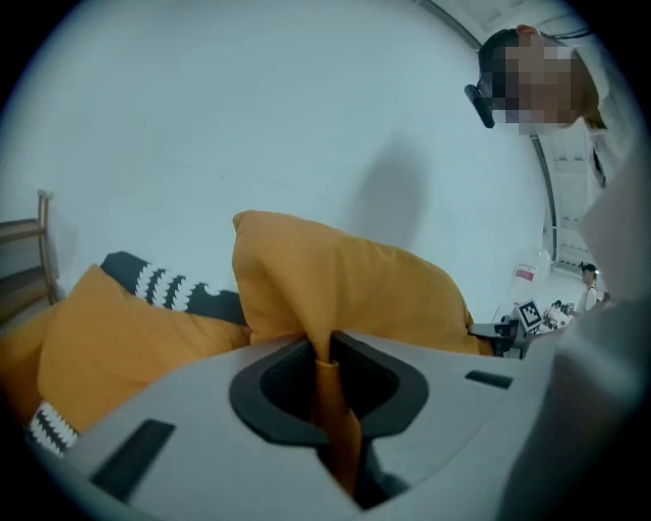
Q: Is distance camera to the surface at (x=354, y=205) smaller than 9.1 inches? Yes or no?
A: no
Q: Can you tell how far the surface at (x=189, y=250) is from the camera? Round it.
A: 13 inches
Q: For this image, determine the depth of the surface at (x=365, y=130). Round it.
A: 14 inches
